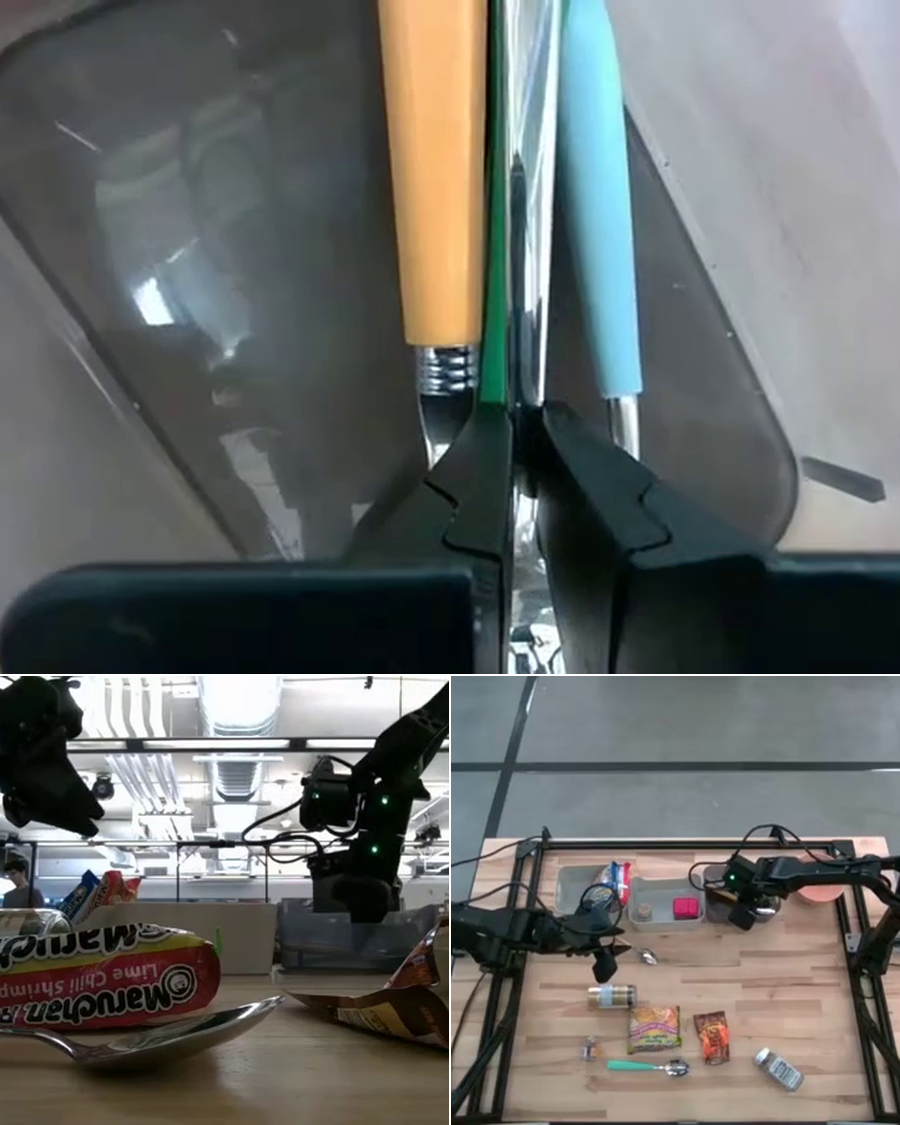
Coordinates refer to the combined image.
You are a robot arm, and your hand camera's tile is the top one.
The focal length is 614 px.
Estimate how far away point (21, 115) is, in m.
0.11
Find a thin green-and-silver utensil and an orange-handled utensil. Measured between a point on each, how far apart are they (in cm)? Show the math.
Thin green-and-silver utensil: pixel (499, 224), depth ~ 10.7 cm
Orange-handled utensil: pixel (434, 169), depth ~ 10.2 cm
Offset in the image plane ~ 1.4 cm
Depth offset = 10.7 - 10.2 = 0.5 cm
Straight-line distance = sqrt(offset in the image plane**2 + depth offset**2) = sqrt(1.4**2 + 0.5**2) = 1.5 cm
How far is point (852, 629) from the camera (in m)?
0.04
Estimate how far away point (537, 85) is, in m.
0.10
